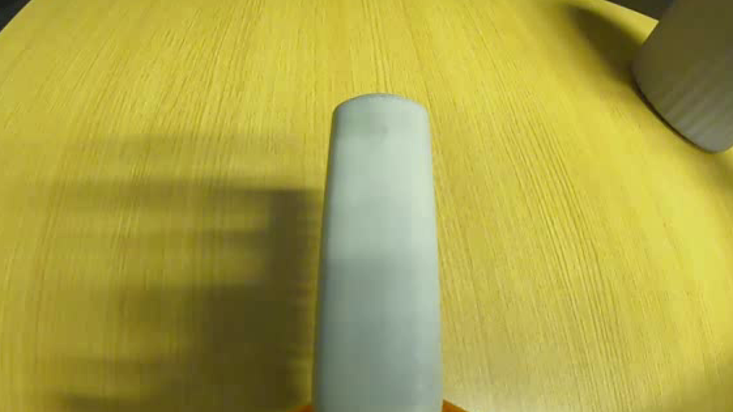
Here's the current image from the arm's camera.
Which is farther out, pixel <387, 309> or pixel <634, 90>? -> pixel <634, 90>
Compute the depth of pixel <184, 364> in camera coordinates. (Unit: m) -> 0.194m
Report the depth value at pixel <408, 131>. (Unit: m) -> 0.142m
Pixel <211, 139> closer than 0.1m to the lens? Answer yes or no. -> no
What's the distance to pixel <584, 187> from the camera position? (Unit: m) -> 0.307m
distance from camera to pixel <708, 188>? (Unit: m) -> 0.347m
